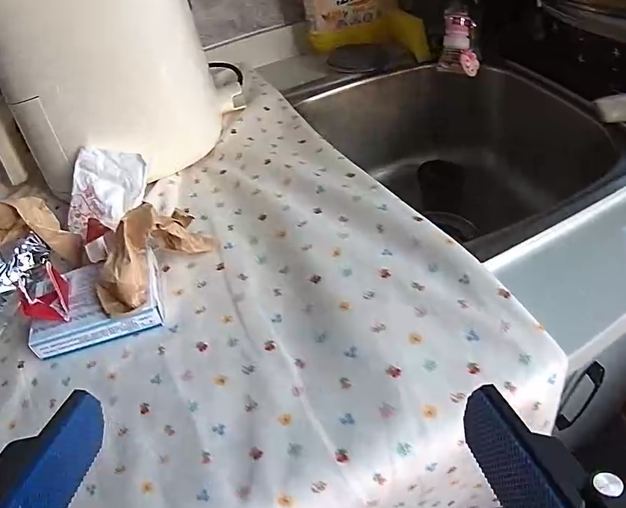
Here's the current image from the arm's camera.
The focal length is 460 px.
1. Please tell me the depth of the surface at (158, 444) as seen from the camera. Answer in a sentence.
The surface at (158, 444) has a depth from the camera of 24.0 cm.
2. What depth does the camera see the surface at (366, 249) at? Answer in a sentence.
Looking through the camera, the surface at (366, 249) is about 31.9 cm away.
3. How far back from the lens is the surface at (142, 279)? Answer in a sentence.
Measured from the camera, the surface at (142, 279) is 28.6 cm away.
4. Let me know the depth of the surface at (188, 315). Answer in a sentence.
From the look of it, the surface at (188, 315) is 30.9 cm from the camera.
